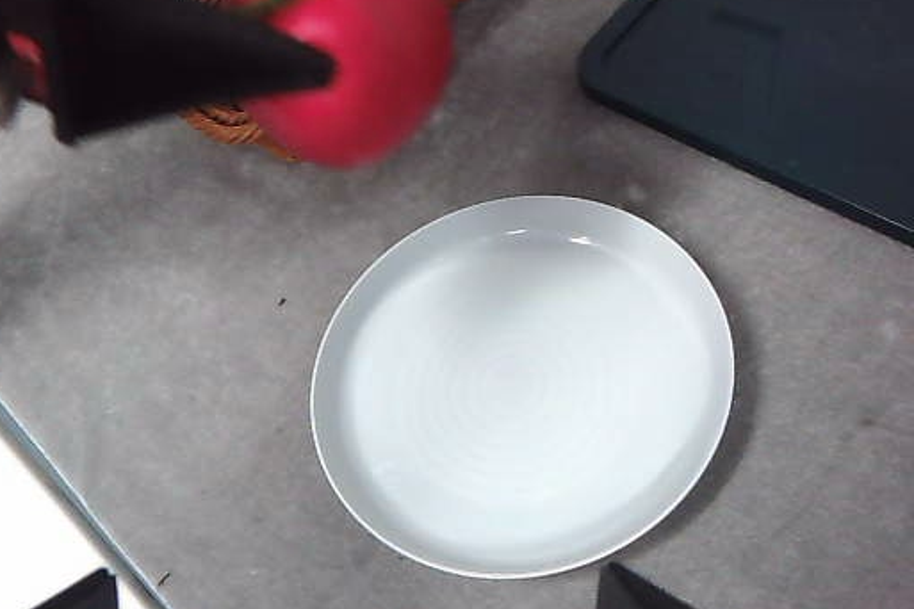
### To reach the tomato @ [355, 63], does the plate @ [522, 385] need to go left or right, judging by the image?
left

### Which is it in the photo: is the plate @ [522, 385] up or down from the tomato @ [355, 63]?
down

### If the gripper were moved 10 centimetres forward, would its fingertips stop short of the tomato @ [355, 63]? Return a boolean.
true

